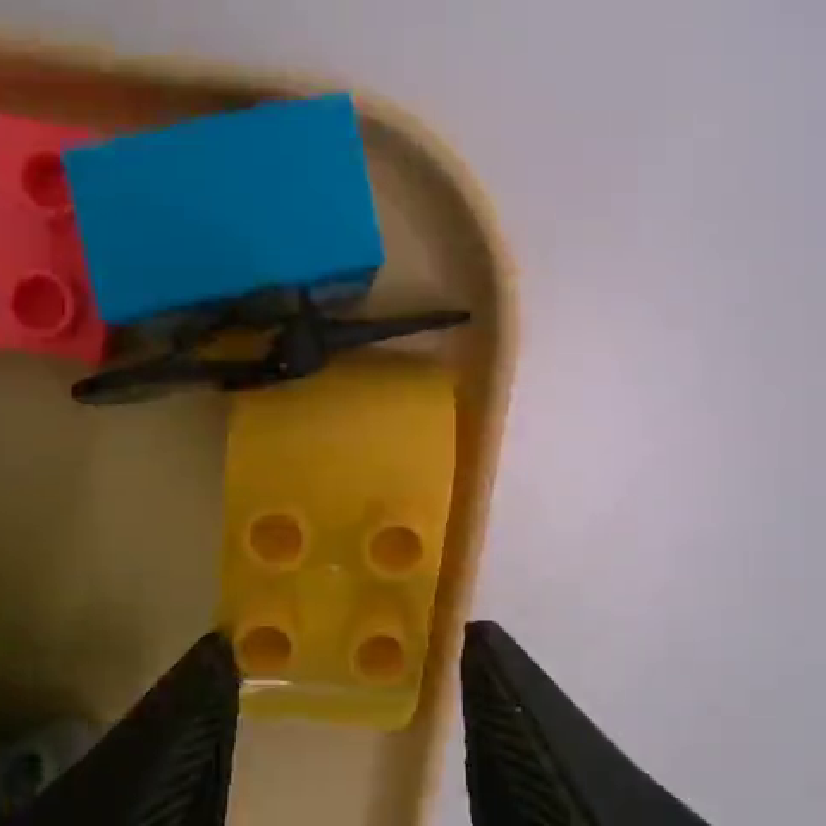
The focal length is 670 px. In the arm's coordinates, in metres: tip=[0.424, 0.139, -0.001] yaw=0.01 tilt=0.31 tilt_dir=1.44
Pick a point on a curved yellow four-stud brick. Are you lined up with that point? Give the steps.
Curved yellow four-stud brick: pixel (339, 518)
Going straight down, the gripper lands at: (353, 662)
Offset right in the image ≈ -0.002 m
Offset up in the image ≈ 0.021 m
Image right, in the arm's axes = (cos(yaw), sin(yaw)) = (cos(0.01), sin(0.01)) = (1.000, 0.010)
Image up, in the arm's axes = (-sin(yaw), cos(yaw)) = (-0.010, 1.000)
Move = offset right * image right + offset up * image up = -0.002 * (1.000, 0.010) + 0.021 * (-0.010, 1.000) = (-0.002, 0.021) m
Target = tip + move = (0.424, 0.139) + (-0.002, 0.021) = (0.422, 0.160) m
Length of the move = sqrt((-0.002)^2 + 0.021^2) = 0.021 m
Lined up (within 0.02 m)? 0.021 >= 0.02, so no
